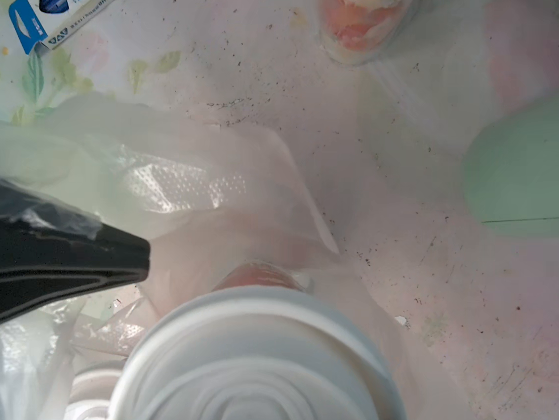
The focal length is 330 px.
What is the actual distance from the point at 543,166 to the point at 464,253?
0.382ft

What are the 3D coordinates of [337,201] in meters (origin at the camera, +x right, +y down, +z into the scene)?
(0.054, -0.006, 0.336)

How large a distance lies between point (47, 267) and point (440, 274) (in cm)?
33.2

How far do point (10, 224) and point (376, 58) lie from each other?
1.117 ft

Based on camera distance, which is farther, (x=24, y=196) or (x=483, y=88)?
(x=483, y=88)

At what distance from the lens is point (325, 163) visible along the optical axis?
33.8 cm

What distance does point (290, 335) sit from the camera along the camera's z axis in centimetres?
8.2

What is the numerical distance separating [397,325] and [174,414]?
295 millimetres

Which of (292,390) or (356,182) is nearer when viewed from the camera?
(292,390)

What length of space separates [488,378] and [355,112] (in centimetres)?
26.9

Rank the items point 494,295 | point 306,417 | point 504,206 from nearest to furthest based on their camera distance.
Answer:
point 306,417 → point 504,206 → point 494,295

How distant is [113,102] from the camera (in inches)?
13.31

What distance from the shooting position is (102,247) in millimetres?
90

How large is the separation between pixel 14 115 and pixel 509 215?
0.476 meters

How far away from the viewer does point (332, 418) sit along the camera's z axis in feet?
0.247

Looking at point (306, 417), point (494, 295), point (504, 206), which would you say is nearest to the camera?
point (306, 417)

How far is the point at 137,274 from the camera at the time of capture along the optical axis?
0.337 feet

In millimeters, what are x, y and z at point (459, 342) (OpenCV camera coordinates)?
(170, 120, 326)

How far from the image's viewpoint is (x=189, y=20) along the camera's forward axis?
34.7cm

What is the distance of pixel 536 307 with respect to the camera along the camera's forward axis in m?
0.330

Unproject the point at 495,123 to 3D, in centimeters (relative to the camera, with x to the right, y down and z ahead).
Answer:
(18.6, -6.8, 32.2)

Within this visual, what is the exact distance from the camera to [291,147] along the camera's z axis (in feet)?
1.111

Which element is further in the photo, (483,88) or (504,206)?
(483,88)
